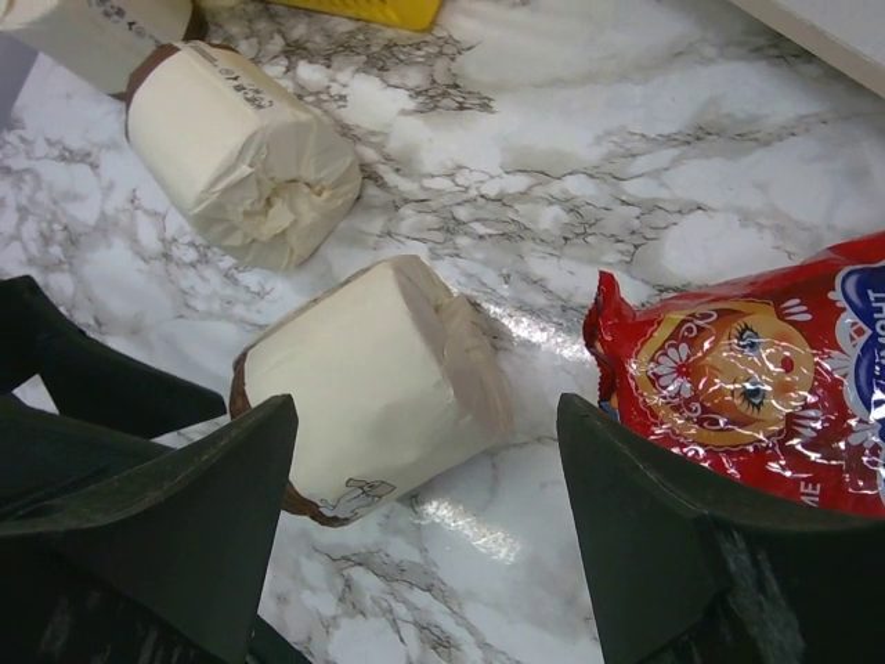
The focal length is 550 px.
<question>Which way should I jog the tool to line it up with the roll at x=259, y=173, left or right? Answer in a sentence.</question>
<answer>The side of the gripper that the roll at x=259, y=173 is on is the left.</answer>
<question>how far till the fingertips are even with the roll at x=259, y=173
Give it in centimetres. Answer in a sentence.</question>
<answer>To be level with the roll at x=259, y=173, the gripper must still advance 19.0 centimeters.</answer>
